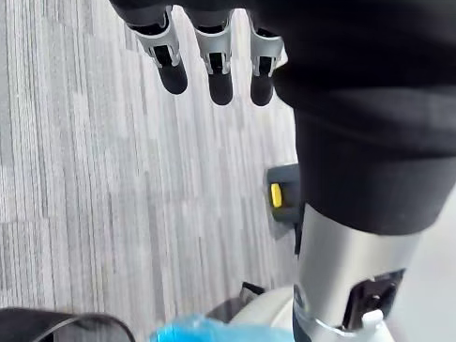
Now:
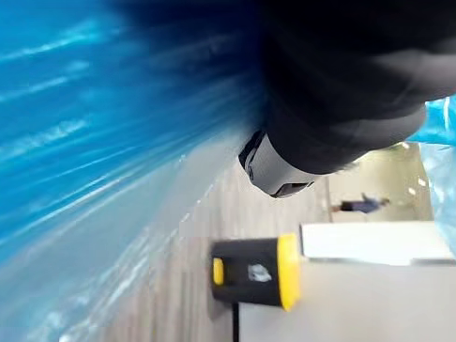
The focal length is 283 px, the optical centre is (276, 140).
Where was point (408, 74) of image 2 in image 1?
moved
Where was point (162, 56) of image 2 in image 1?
out of view
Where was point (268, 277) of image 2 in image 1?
hidden
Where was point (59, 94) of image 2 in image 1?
out of view
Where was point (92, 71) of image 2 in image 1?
out of view
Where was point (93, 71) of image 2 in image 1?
out of view
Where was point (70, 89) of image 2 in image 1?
out of view
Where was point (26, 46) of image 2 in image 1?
out of view
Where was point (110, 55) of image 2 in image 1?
out of view
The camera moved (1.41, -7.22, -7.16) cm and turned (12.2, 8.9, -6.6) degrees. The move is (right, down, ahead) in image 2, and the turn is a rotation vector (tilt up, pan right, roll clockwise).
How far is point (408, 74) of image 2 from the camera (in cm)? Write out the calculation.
In image 1: it moved, so can't triangulate
Depth by eye ~ 8.9 cm
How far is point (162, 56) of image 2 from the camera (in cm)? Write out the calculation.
In image 1: out of view, so can't triangulate
Depth by eye ~ 8.6 cm
